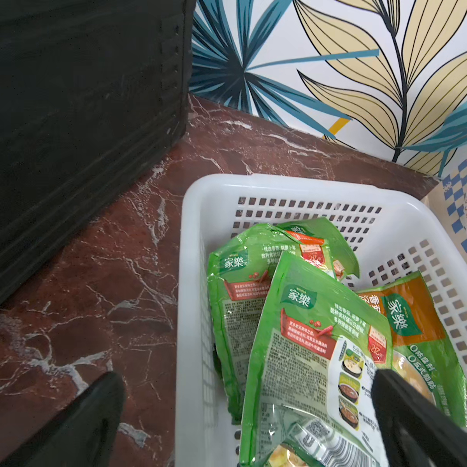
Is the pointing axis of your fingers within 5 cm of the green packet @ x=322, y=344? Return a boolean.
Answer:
False
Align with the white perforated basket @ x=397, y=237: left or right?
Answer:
Horizontally, the white perforated basket @ x=397, y=237 is offset from the gripper to the right.
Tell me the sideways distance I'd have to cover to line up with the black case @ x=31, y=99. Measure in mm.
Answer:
The lateral move that lines the hand up with the black case @ x=31, y=99 is 135 mm to the left.
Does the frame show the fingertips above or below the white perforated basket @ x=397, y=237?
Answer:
The fingertips appear below the white perforated basket @ x=397, y=237 in the frame.
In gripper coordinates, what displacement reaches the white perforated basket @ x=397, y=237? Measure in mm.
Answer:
In the gripper's own frame, the offset from the fingertips to the white perforated basket @ x=397, y=237 is 170 mm to the right, 50 mm down and 200 mm forward.
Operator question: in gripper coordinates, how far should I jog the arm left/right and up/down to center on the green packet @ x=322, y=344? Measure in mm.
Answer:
To line the gripper up with the green packet @ x=322, y=344 in its own frame, it should move 58 mm to the right and 78 mm down.
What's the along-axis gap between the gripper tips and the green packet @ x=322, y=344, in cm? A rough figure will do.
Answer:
The forward distance from the fingertips along the gripper's axis to the green packet @ x=322, y=344 is 8 cm.
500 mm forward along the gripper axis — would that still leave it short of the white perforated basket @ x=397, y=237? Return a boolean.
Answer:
False
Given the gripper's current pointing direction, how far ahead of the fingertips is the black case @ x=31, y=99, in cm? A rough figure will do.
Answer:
Along the tool axis, the black case @ x=31, y=99 sits beyond the tool tip by 12 cm.
